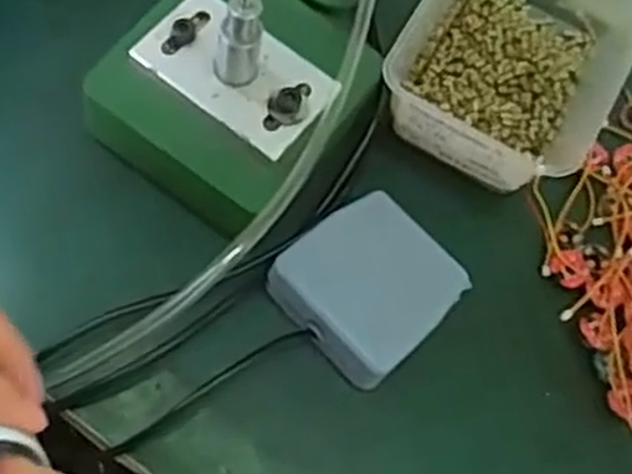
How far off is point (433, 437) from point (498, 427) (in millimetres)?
34

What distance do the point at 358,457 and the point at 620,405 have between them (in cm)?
13.7

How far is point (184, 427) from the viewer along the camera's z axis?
432 millimetres

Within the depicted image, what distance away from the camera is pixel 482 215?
0.51 metres

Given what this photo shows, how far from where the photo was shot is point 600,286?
0.49 m

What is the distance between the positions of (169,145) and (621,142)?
0.27m

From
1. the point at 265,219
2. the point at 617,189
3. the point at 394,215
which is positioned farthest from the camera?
the point at 617,189

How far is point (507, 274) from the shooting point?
19.60 inches

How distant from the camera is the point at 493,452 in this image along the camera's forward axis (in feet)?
1.52

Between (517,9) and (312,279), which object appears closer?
(312,279)

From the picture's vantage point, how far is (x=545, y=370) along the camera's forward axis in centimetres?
47.9

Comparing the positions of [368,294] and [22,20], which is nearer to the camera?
[368,294]

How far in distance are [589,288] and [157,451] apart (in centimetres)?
24.7

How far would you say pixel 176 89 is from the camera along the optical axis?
44.9 cm

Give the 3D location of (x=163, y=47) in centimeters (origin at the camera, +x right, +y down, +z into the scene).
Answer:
(-8.1, -10.1, 45.1)

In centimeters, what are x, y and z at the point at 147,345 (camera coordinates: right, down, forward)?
(-8.5, 5.4, 43.1)

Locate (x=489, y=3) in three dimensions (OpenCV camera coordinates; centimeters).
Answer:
(11.1, -15.0, 55.9)

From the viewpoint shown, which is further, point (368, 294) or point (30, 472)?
point (368, 294)

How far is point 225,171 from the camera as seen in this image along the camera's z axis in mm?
436

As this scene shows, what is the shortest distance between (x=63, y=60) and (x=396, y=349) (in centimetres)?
25.4

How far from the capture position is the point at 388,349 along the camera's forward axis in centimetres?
43.9

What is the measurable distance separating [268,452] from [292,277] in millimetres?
89

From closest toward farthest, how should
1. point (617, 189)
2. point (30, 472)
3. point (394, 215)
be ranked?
point (30, 472) → point (394, 215) → point (617, 189)
